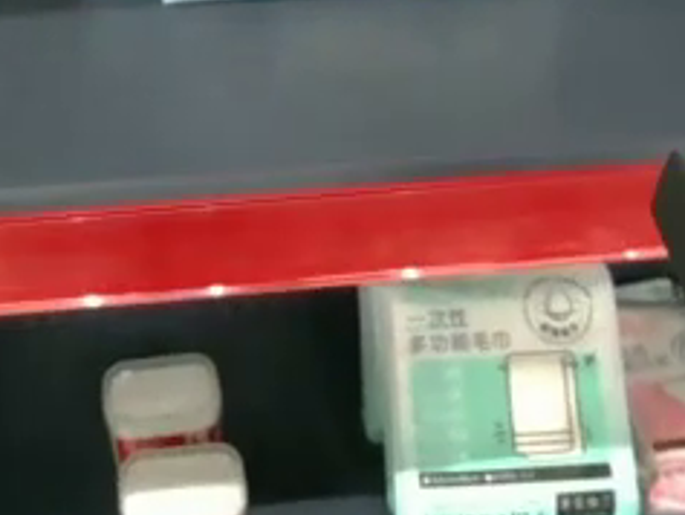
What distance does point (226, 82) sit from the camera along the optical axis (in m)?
0.407

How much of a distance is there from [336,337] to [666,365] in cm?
27.2

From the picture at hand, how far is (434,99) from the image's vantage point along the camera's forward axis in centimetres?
40.0

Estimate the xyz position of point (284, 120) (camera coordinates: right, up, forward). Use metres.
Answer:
(-0.025, 0.056, 0.385)

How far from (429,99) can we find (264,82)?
0.231 feet

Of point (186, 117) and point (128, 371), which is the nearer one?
point (186, 117)

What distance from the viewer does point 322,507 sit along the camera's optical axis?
2.440 feet

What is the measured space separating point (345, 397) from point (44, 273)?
0.492 m

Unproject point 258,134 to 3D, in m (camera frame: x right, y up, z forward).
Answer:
(-0.034, 0.049, 0.377)

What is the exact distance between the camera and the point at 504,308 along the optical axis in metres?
0.738

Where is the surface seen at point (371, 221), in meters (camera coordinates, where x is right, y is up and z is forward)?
(0.010, 0.014, 0.367)

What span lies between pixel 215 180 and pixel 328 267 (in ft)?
0.184

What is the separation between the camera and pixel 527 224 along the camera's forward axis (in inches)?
14.84

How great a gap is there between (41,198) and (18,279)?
0.033 m

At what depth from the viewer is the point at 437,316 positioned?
730 millimetres

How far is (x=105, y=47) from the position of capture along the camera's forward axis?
42.5 cm

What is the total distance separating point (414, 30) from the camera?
0.444m

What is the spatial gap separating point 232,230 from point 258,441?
1.492 feet

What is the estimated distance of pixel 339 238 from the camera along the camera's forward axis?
36.8cm

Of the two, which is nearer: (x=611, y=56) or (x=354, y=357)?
(x=611, y=56)
